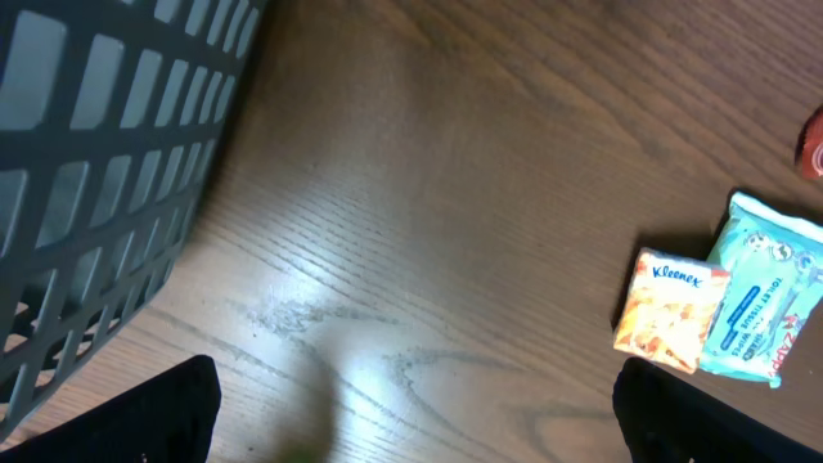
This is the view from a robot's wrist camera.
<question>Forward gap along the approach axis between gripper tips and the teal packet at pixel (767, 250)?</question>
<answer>~178 mm</answer>
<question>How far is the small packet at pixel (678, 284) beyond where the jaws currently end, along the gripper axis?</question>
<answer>~166 mm</answer>
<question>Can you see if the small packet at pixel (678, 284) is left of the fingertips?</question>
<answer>no</answer>
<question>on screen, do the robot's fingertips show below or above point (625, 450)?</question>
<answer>above</answer>
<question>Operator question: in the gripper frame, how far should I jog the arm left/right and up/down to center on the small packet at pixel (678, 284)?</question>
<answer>right by 179 mm and down by 83 mm</answer>
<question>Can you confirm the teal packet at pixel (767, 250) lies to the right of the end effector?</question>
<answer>yes</answer>
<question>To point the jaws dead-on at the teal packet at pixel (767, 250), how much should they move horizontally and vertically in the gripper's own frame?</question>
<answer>right by 241 mm and down by 63 mm</answer>
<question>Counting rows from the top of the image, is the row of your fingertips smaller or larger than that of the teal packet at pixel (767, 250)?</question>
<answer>larger</answer>
